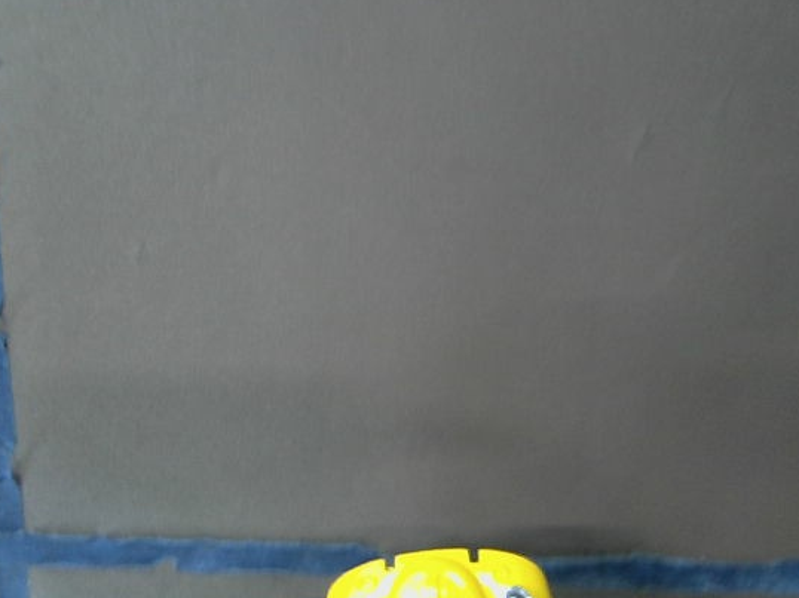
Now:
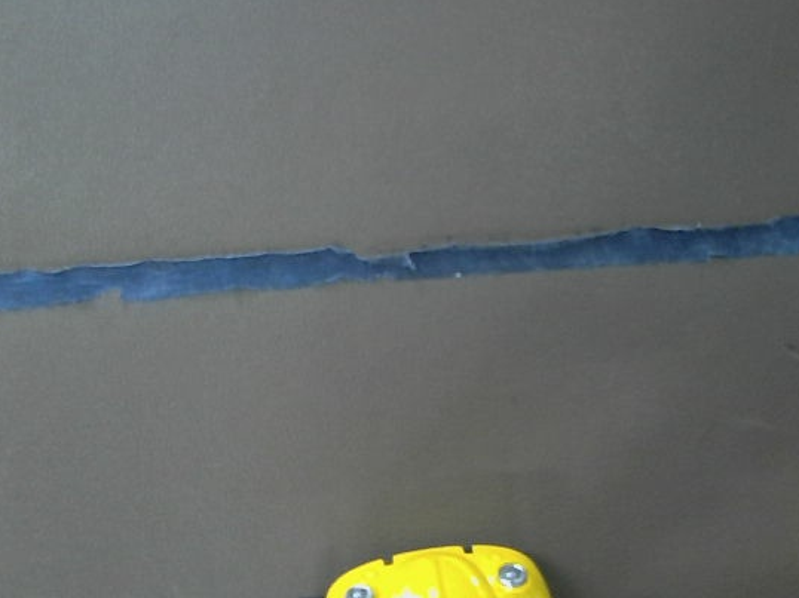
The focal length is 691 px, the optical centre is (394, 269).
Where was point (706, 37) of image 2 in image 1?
[750, 374]
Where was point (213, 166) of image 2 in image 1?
[255, 462]
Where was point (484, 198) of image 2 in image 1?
[502, 513]
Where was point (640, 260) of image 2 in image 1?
[642, 583]
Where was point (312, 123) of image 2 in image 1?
[347, 430]
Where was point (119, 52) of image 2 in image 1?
[170, 347]
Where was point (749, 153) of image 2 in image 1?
[769, 494]
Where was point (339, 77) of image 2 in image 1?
[374, 388]
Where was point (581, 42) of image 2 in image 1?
[618, 370]
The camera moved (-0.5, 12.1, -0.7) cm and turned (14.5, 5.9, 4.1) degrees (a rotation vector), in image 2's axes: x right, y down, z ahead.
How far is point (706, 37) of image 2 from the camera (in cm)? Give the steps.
Match in image 1: (750, 374)
Lens distortion: small
With the camera's turn undone = (750, 374) rotated by (-14.5, -5.9, -4.1) degrees = (697, 530)
Disparity in y = 530 - 37 = 493 px
Pixels from centre = 530 - 269 = 261 px
Depth = (focal length * move down - pixels from centre * move ahead) / disparity = (691 * 12.1 - 261 * (-0.7)) / 493 = (8361.1 - (-182.7)) / 493 = 8543.8 / 493 = 17.3 cm
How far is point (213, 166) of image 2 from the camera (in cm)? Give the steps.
Match in image 1: (255, 462)
Lens distortion: small
With the camera's turn undone = (255, 462) rotated by (-14.5, -5.9, -4.1) degrees = (181, 693)
Disparity in y = 693 - 166 = 527 px
Pixels from centre = 693 - 269 = 424 px
Depth = (focal length * move down - pixels from centre * move ahead) / disparity = (691 * 12.1 - 424 * (-0.7)) / 527 = (8361.1 - (-296.8)) / 527 = 8657.9 / 527 = 16.4 cm
